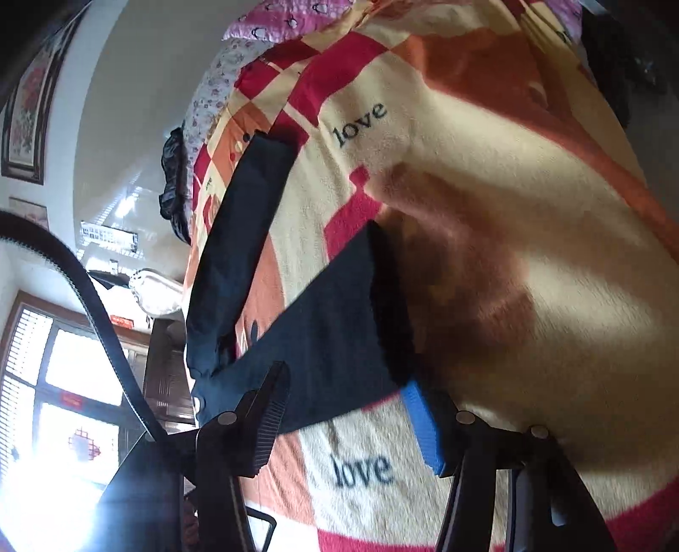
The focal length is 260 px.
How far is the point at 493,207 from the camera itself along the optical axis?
0.313 feet

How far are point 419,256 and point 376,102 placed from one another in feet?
0.49

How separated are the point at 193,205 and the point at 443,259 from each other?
1.12 meters

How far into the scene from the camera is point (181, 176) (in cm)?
89.2

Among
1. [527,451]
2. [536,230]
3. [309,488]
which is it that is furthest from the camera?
[309,488]

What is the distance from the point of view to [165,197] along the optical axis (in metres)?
0.93

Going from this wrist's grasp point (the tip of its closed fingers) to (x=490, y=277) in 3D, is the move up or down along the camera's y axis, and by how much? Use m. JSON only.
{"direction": "up", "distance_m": 0.046}

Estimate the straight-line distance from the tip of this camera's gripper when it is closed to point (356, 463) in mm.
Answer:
61

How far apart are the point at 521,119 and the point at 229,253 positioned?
0.36 meters

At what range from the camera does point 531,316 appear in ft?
0.26

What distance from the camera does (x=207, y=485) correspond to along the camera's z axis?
0.05 metres

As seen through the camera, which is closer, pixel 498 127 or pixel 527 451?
pixel 527 451

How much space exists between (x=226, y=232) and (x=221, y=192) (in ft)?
1.74

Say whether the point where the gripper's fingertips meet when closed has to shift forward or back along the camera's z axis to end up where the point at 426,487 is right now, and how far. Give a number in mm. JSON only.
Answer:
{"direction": "back", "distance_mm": 35}

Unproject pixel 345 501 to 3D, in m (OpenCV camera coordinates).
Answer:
(0.003, 0.129, 0.132)

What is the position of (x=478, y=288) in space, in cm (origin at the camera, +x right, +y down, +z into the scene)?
(5.8, -0.5, 10.0)

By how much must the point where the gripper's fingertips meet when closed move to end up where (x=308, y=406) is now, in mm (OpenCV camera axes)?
(-24, 38, 44)

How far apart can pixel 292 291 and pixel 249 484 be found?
0.25 m

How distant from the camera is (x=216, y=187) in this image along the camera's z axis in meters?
0.76

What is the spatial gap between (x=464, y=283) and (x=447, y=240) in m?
0.02

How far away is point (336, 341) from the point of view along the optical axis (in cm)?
15.5

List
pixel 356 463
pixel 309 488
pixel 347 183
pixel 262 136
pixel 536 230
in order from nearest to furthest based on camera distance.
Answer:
pixel 536 230, pixel 356 463, pixel 309 488, pixel 347 183, pixel 262 136

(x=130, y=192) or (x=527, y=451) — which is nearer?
(x=527, y=451)

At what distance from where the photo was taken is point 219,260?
1.169ft

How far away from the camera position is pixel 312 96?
0.719 ft

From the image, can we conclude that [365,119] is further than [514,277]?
Yes

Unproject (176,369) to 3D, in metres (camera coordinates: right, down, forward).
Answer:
(-1.719, 0.718, 2.277)
